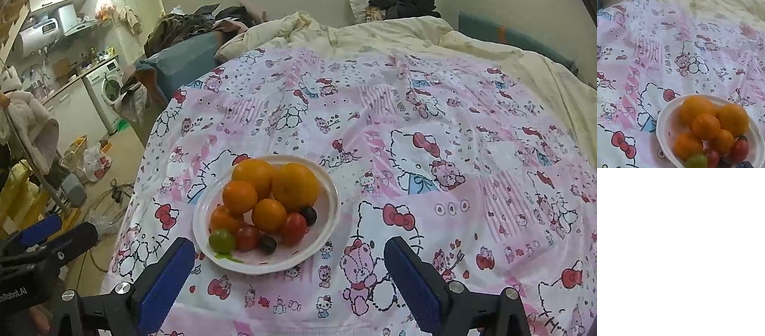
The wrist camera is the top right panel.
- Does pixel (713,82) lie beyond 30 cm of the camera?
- yes
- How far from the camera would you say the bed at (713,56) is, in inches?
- 22.7 in
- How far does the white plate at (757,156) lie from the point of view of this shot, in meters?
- 0.301 m
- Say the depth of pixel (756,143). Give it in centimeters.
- 32.8 cm
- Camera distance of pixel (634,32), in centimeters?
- 54.0 cm
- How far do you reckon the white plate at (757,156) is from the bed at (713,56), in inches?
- 13.5 in
